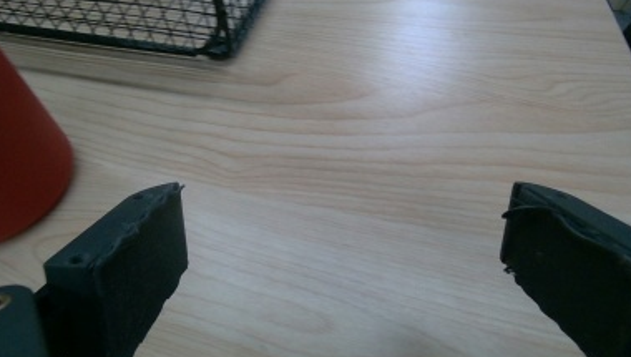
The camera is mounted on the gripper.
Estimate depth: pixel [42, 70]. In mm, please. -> 215 mm
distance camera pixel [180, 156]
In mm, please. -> 176 mm
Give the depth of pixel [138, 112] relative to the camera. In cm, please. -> 19.4 cm
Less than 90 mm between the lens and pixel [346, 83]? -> no
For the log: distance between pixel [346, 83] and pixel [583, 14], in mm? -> 181 mm
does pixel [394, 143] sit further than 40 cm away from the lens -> no
